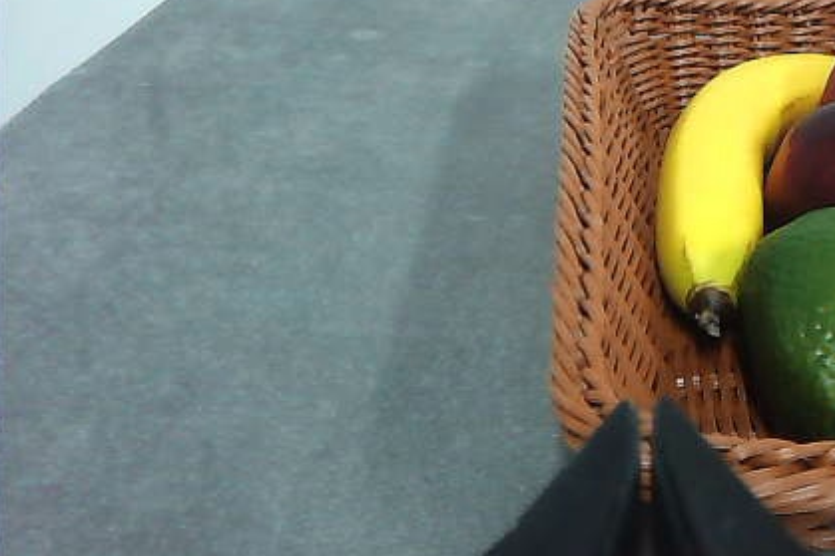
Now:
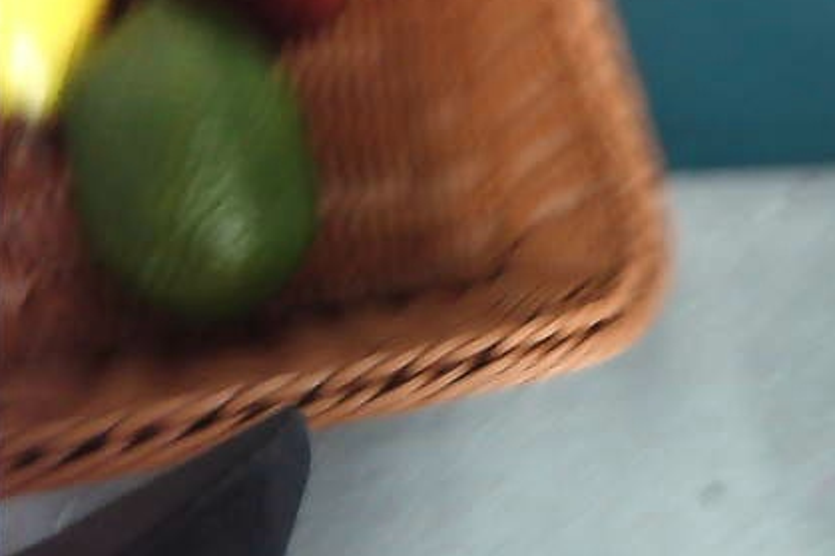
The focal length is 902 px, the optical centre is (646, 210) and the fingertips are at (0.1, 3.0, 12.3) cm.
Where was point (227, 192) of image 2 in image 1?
out of view
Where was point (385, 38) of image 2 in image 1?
out of view
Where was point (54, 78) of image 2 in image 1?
[732, 269]
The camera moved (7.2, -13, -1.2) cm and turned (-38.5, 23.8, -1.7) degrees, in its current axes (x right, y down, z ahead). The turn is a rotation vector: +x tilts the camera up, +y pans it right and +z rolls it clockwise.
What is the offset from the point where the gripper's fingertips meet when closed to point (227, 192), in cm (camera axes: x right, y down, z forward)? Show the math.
Match in image 1: out of view, so can't triangulate
Depth by eye: about 22.7 cm
Right of the camera = (x - centre x) * depth / focal length = (227 - 646) * 22.7 / 902 = -10.5 cm
Down from the camera = (y - centre y) * depth / focal length = (192 - 210) * 22.7 / 902 = -0.5 cm
From the fingertips = (right, down, depth) - fingertips = (-10.5, -0.5, 22.7) - (0.1, 3.0, 12.3) = (-10.6, -3.5, 10.4) cm
Between the fingers? no
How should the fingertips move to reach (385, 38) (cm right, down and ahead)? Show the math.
Match in image 1: out of view, so can't triangulate
Depth by eye: about 30.4 cm
Right of the camera = (x - centre x) * depth / focal length = (385 - 646) * 30.4 / 902 = -8.8 cm
Down from the camera = (y - centre y) * depth / focal length = (38 - 210) * 30.4 / 902 = -5.8 cm
From the fingertips = (right, down, depth) - fingertips = (-8.8, -5.8, 30.4) - (0.1, 3.0, 12.3) = (-8.9, -8.8, 18.1) cm
Between the fingers? no
